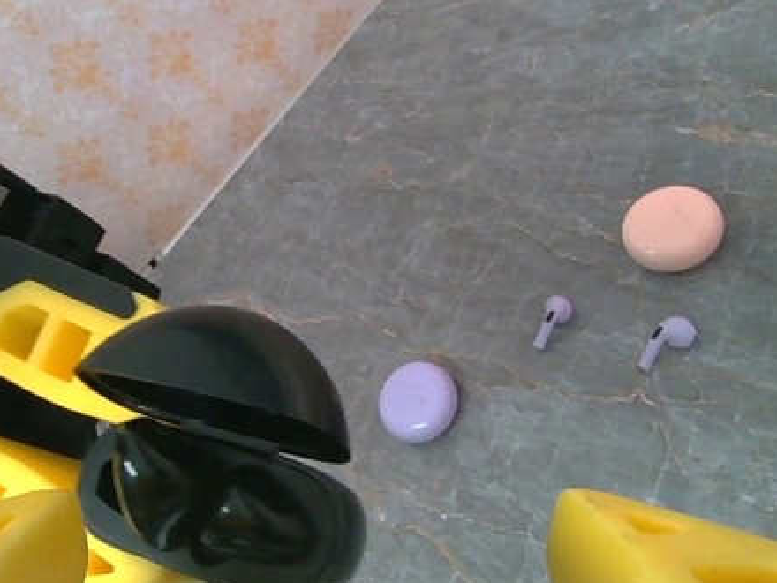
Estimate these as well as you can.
Prompt: The lavender earbud at (678,333) stays where it is. Does the case lid at (219,371) need to be moved left or right to reach it?
Response: right

Prompt: to bring the case lid at (219,371) to the lavender earbud at (678,333), closer to camera or farther from camera?
Response: farther

